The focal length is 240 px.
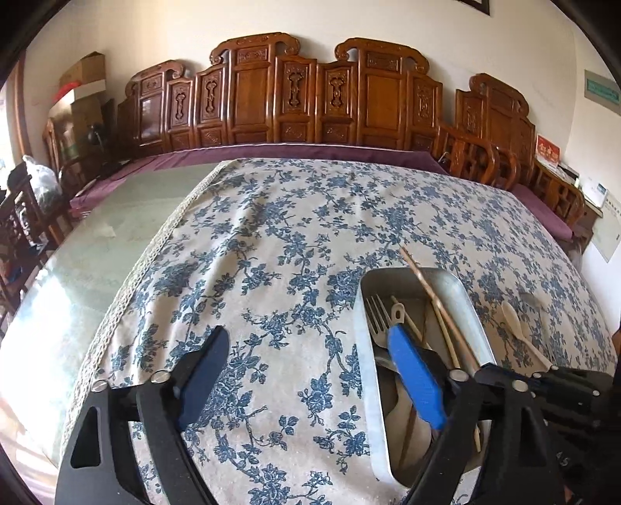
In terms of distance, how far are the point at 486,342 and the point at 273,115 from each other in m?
1.314

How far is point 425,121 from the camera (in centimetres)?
103.3

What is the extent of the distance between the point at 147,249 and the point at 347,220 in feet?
1.152

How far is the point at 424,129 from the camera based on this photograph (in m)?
1.054

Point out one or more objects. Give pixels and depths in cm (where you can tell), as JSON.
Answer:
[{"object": "bare glass strip", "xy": [89, 256]}, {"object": "blue-flowered cloth", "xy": [291, 233], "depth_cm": 36.9}]

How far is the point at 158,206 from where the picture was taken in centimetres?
45.0

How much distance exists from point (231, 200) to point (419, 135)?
1.141 m

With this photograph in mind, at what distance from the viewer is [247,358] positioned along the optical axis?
0.730ft

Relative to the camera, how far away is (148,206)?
45.5cm

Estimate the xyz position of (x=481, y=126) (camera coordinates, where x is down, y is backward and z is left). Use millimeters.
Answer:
(-828, -974, -1022)

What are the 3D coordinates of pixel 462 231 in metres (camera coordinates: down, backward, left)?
(-0.064, -0.398, -0.299)

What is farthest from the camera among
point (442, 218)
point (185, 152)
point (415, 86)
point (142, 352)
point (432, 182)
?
point (185, 152)

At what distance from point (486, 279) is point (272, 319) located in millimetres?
330

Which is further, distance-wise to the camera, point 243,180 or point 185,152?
point 185,152

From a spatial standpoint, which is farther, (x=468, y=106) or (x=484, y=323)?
(x=468, y=106)

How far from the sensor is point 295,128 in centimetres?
112.6

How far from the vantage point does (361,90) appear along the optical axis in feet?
3.250

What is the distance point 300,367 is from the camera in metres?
0.218
